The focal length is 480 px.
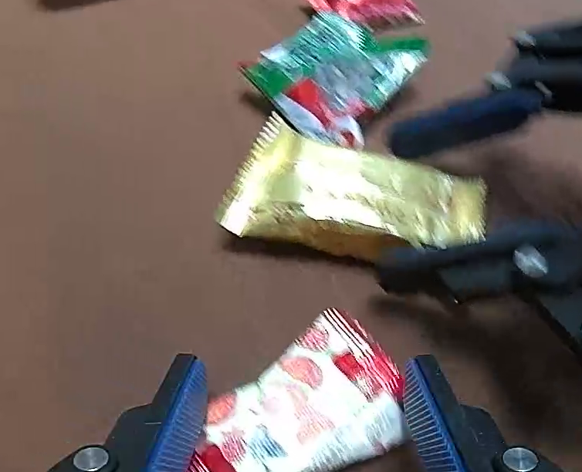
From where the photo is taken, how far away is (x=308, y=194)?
157 millimetres

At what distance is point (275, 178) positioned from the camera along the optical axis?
6.40 inches

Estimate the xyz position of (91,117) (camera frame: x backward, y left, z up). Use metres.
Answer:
(-0.194, 0.089, 0.053)

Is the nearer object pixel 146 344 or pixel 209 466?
pixel 209 466

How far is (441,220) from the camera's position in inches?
6.35

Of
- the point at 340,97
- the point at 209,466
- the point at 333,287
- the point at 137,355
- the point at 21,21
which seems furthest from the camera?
the point at 21,21

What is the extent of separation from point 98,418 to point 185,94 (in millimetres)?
144

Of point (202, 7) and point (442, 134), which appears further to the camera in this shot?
point (202, 7)

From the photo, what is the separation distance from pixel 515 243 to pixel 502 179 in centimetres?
8.7

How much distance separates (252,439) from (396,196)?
9.2cm

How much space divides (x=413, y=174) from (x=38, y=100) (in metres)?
0.174

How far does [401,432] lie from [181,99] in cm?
16.4

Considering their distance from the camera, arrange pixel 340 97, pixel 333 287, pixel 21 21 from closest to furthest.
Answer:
pixel 333 287 < pixel 340 97 < pixel 21 21

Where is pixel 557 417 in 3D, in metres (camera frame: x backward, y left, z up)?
(-0.143, -0.097, -0.066)

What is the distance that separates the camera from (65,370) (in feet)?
0.444

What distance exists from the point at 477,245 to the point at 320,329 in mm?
55

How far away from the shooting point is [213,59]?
0.731 ft

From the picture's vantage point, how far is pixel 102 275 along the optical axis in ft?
0.507

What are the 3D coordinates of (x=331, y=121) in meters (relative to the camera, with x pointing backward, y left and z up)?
(-0.186, -0.016, 0.046)

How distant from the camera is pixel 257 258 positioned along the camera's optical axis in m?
0.165

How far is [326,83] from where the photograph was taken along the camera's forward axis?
0.190 meters

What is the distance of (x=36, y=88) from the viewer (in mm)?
202

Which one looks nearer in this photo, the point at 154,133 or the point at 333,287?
the point at 333,287
